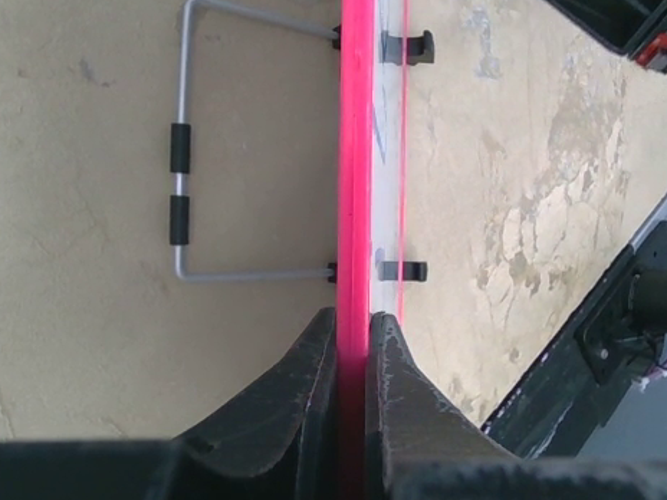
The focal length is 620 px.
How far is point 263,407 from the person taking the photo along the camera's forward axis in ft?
0.294

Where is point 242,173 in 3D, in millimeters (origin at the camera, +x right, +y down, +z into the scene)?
(-52, -45, 361)

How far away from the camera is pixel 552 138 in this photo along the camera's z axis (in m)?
0.530

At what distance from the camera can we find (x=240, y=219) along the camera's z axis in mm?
363

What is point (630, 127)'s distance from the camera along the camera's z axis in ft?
1.985

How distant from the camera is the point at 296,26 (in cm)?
37.1

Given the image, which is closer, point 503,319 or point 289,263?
point 289,263

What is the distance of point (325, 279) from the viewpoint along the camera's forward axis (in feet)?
1.314

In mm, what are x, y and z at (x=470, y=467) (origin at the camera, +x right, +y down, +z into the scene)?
(7, 12, 33)

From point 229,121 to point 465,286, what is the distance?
0.228 meters

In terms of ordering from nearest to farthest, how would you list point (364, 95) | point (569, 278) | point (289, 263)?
1. point (364, 95)
2. point (289, 263)
3. point (569, 278)

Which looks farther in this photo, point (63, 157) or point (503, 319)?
point (503, 319)

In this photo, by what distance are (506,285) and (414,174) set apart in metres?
0.138

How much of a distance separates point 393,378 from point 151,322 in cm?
26.1

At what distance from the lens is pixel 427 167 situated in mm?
446

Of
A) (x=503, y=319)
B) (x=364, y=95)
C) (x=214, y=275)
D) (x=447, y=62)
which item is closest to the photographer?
(x=364, y=95)

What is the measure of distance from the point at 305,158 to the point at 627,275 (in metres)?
0.393

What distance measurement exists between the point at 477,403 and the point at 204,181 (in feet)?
0.950

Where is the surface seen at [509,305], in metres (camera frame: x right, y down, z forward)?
(0.149, 0.046, 0.512)

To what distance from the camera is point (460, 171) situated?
466 millimetres

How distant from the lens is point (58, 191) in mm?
308

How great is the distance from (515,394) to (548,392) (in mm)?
44
